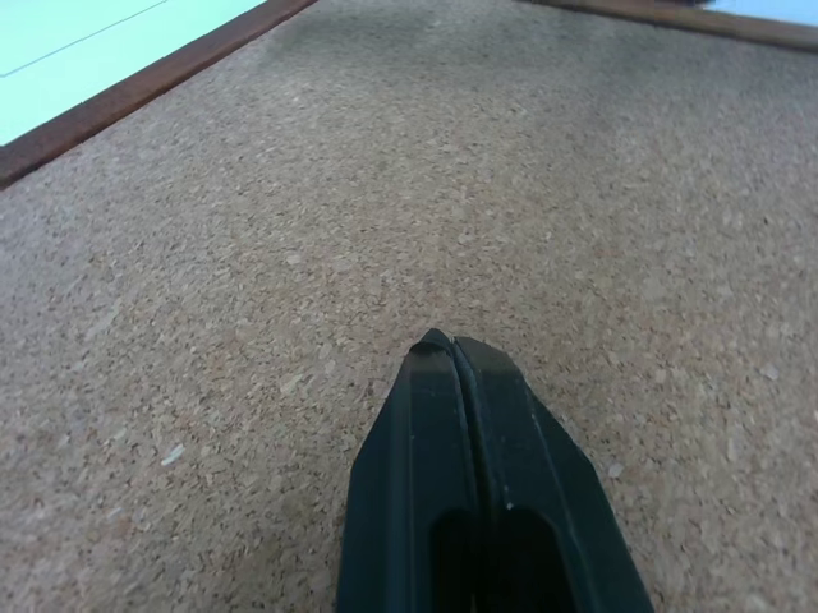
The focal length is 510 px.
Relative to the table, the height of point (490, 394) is 0.9 inches.
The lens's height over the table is 3.6 inches.
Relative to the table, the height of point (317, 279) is 0.0 inches.
